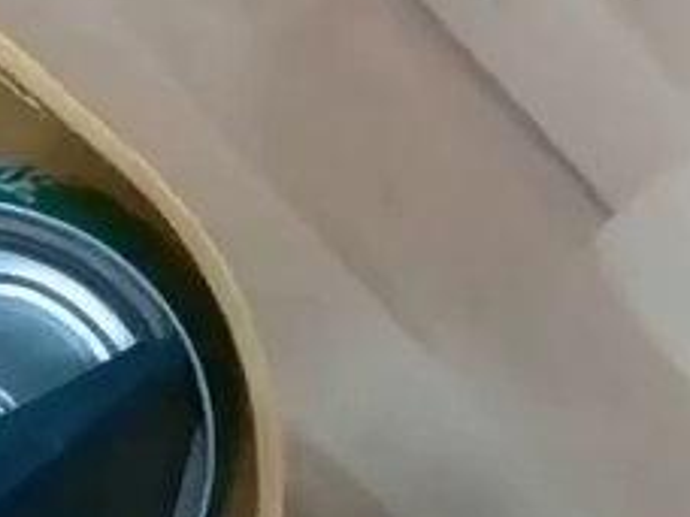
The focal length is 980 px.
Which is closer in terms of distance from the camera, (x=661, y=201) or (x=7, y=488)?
(x=7, y=488)

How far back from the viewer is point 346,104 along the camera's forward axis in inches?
8.87

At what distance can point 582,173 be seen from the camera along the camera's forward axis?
9.03 inches

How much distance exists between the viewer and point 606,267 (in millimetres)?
232

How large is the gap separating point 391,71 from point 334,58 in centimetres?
1.3

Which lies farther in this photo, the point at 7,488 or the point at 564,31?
the point at 564,31

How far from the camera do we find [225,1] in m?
0.222

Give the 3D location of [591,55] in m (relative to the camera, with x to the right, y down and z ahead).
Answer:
(0.058, -0.048, 0.227)

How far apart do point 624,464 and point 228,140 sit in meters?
0.123

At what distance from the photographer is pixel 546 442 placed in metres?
0.236

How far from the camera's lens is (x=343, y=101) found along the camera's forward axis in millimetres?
225

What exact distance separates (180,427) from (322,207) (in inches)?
4.89

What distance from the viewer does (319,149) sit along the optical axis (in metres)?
0.226

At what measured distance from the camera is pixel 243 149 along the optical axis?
226mm

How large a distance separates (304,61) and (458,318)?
6.9 cm

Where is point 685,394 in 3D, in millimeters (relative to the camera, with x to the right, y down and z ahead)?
(84, 33, 236)

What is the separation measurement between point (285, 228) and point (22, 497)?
0.155 meters

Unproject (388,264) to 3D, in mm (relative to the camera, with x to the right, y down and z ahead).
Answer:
(11, 1, 230)

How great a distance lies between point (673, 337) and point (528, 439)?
43 mm

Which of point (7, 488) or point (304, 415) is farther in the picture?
point (304, 415)

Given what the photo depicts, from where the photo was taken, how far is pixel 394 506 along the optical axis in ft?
0.773
